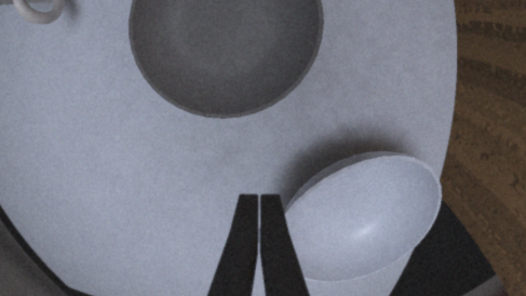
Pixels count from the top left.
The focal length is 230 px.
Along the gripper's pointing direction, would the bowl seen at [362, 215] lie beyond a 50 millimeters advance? yep
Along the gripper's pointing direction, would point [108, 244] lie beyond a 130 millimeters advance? nope
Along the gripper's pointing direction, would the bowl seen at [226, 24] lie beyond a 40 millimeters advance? yep
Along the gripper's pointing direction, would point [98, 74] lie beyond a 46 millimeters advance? yep
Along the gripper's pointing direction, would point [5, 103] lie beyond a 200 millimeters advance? nope
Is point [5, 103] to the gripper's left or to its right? Pretty sure it's left.
